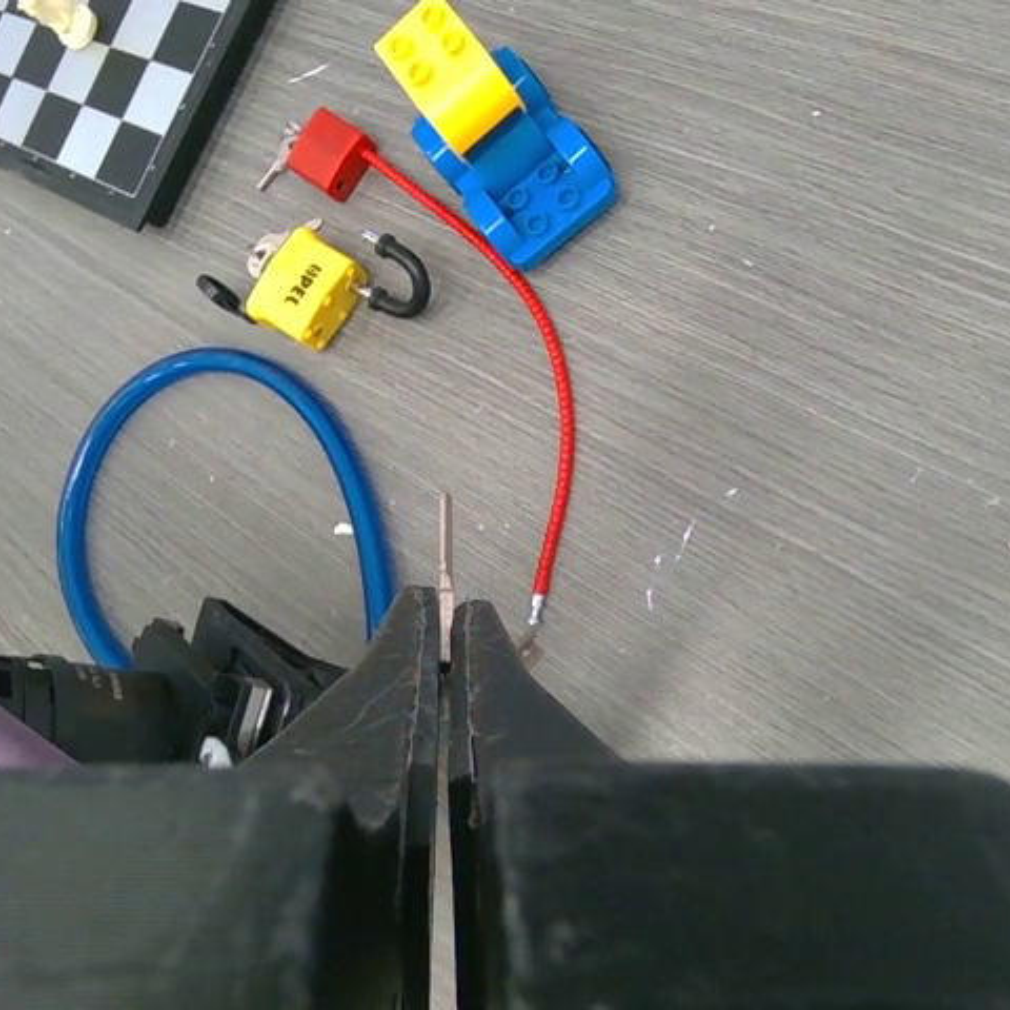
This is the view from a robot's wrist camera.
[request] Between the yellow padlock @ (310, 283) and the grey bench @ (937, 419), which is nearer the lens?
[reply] The grey bench is in front.
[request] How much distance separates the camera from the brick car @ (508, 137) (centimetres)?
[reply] About 36.9 centimetres.
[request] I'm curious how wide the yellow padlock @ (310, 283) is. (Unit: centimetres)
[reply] I'd say 4.5 centimetres.
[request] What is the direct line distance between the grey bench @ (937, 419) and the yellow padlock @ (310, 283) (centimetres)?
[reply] That's roughly 26.4 centimetres.
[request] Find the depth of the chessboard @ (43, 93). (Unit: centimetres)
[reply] Looks like 52.3 centimetres.
